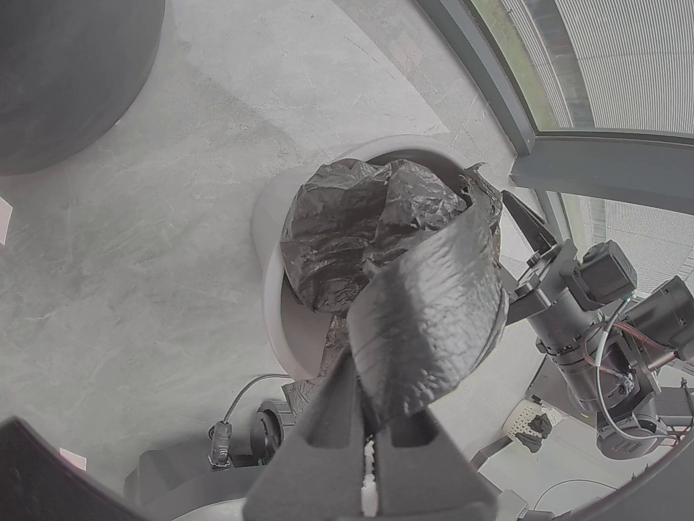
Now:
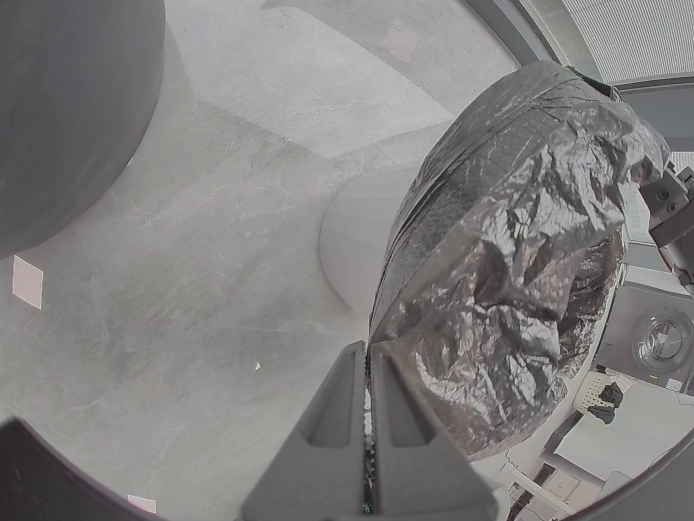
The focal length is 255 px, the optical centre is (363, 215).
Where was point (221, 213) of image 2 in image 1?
[179, 176]
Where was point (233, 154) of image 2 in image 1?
[198, 131]
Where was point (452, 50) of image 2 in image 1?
[413, 73]
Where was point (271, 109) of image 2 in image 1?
[235, 100]
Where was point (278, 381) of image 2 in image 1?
[201, 326]
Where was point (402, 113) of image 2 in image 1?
[348, 121]
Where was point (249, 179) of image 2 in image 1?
[206, 153]
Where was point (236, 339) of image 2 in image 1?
[172, 281]
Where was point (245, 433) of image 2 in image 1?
[166, 369]
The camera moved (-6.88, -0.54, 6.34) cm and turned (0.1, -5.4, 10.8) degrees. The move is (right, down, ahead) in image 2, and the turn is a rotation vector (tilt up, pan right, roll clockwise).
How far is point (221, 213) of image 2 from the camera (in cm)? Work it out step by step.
In image 1: (179, 176)
Lens distortion: too large to triangulate
Depth ≈ 24.7 cm
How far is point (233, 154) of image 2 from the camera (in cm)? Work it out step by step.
In image 1: (198, 131)
Lens distortion: too large to triangulate
Depth ≈ 24.7 cm
